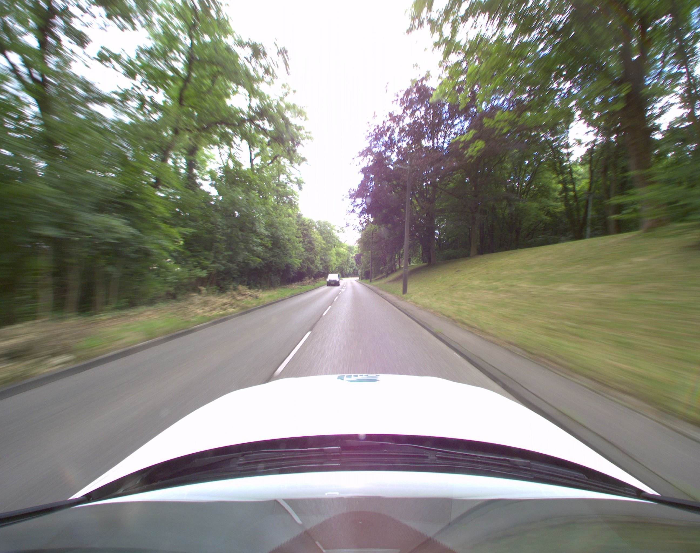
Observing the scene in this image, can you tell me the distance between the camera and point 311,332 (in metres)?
7.06

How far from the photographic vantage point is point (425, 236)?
1365 inches

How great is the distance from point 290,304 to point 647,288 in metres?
13.5

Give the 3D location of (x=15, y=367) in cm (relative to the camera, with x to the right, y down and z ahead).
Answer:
(-479, 129, 369)

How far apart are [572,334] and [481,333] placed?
6.07 ft

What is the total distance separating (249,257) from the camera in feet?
68.6

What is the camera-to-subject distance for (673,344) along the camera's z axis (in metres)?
3.75

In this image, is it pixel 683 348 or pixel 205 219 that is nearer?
pixel 683 348

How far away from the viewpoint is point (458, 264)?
970 inches

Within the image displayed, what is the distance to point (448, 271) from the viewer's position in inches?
914

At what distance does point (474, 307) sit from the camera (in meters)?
9.24

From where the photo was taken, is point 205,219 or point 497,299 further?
point 205,219

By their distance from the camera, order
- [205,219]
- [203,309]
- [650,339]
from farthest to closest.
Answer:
[205,219]
[203,309]
[650,339]

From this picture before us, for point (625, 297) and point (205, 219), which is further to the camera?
point (205, 219)

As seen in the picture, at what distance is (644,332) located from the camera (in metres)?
4.34

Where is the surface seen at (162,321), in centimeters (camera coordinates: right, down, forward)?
(-569, 137, 773)

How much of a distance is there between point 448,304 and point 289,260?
698 inches

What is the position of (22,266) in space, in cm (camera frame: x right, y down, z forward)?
(-883, -23, 696)

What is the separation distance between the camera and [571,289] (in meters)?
7.87

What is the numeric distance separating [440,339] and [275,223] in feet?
66.5

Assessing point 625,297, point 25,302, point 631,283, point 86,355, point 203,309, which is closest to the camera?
point 86,355

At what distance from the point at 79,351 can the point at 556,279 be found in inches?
508

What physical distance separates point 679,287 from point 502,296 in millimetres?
4386
